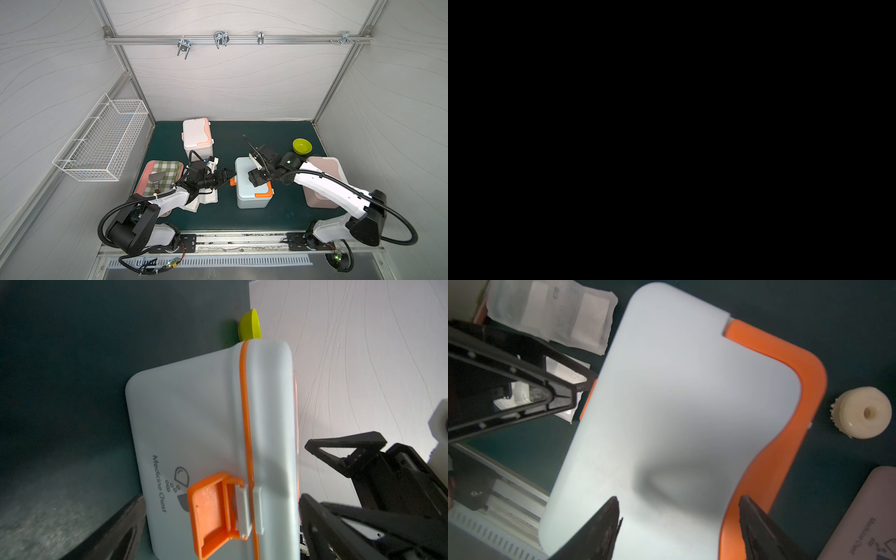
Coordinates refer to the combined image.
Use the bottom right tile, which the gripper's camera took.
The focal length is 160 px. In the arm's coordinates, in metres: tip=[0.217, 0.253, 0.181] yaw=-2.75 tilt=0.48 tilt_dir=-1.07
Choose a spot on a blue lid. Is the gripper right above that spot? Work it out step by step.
Blue lid: at (690, 401)
Where the gripper would land: (678, 494)
Error right in the picture ≈ 0.008 m
Error up in the picture ≈ 0.062 m
Picture right, in the arm's axes = (cos(yaw), sin(yaw)) = (cos(-2.75), sin(-2.75)) = (-0.924, -0.382)
Picture up, in the arm's axes = (-sin(yaw), cos(yaw)) = (0.382, -0.924)
Move = error right · picture right + error up · picture up = 0.008 · (-0.924, -0.382) + 0.062 · (0.382, -0.924) = (0.016, -0.060) m
New position = tip + move = (0.217, 0.253) + (0.016, -0.060) = (0.233, 0.193) m
Distance to move = √(0.016² + (-0.060)²) = 0.062 m
Lined up (within 0.02 m)? 0.062 ≥ 0.02, so no
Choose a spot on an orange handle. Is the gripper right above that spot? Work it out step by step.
Orange handle: at (813, 375)
Where the gripper would land: (678, 494)
Error right in the picture ≈ 0.089 m
Error up in the picture ≈ 0.077 m
Picture right, in the arm's axes = (cos(yaw), sin(yaw)) = (cos(-2.75), sin(-2.75)) = (-0.924, -0.382)
Picture up, in the arm's axes = (-sin(yaw), cos(yaw)) = (0.382, -0.924)
Move = error right · picture right + error up · picture up = 0.089 · (-0.924, -0.382) + 0.077 · (0.382, -0.924) = (-0.053, -0.105) m
New position = tip + move = (0.217, 0.253) + (-0.053, -0.105) = (0.164, 0.148) m
Distance to move = √((-0.053)² + (-0.105)²) = 0.118 m
Lined up (within 0.02 m)? 0.118 ≥ 0.02, so no
